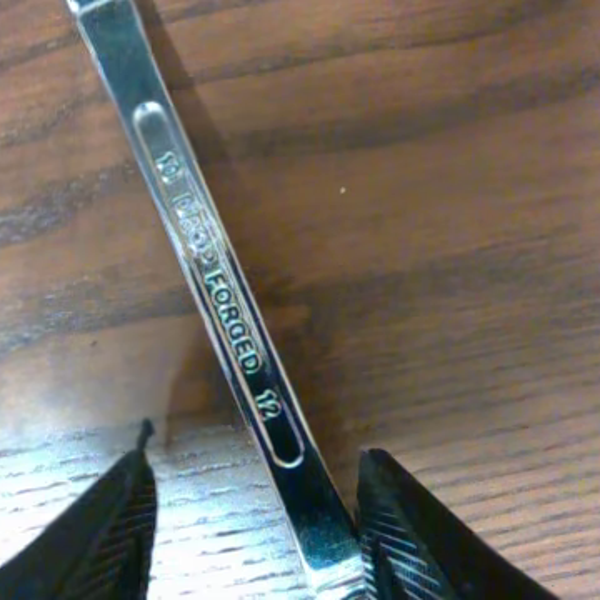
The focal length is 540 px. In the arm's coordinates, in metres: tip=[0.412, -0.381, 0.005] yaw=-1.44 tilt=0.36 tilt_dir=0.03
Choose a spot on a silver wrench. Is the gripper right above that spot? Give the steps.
Silver wrench: at (322, 524)
Where the gripper would land: (250, 470)
Error right in the picture ~ 0.014 m
Error up in the picture ~ -0.009 m
Picture right, in the arm's axes = (cos(yaw), sin(yaw)) = (cos(-1.44), sin(-1.44)) = (0.130, -0.991)
Picture up, in the arm's axes = (-sin(yaw), cos(yaw)) = (0.991, 0.130)
Move = error right * picture right + error up * picture up = 0.014 * (0.130, -0.991) + (-0.009) * (0.991, 0.130) = (-0.007, -0.015) m
Target = tip + move = (0.412, -0.381) + (-0.007, -0.015) = (0.405, -0.396) m
Distance to move = sqrt((-0.007)**2 + (-0.015)**2) = 0.017 m
Lined up (within 0.02 m)? 0.017 < 0.02, so yes
